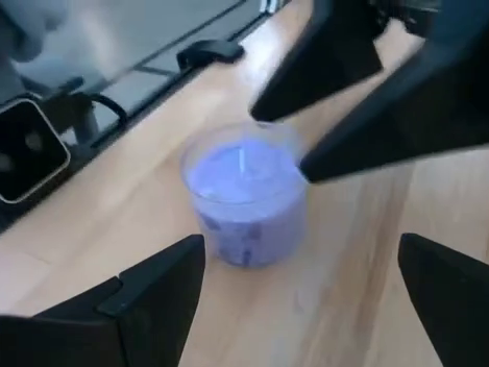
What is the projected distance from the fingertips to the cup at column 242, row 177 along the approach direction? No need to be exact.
About 3 centimeters
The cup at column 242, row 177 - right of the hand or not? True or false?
False
